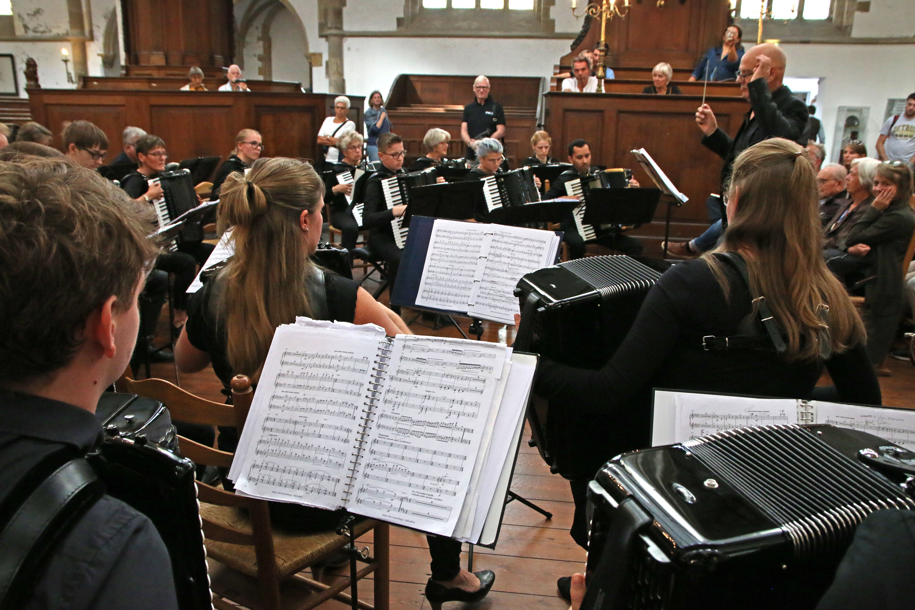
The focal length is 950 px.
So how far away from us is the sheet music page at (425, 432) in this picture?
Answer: Its depth is about 1589 mm.
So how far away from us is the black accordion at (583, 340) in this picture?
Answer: Its depth is about 1916 mm.
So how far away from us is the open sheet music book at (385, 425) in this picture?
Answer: Its depth is about 1611 mm.
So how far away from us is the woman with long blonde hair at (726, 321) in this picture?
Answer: Its depth is about 1699 mm.
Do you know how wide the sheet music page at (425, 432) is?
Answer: Just about 182 mm.
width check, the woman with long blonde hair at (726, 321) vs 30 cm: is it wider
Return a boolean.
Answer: true
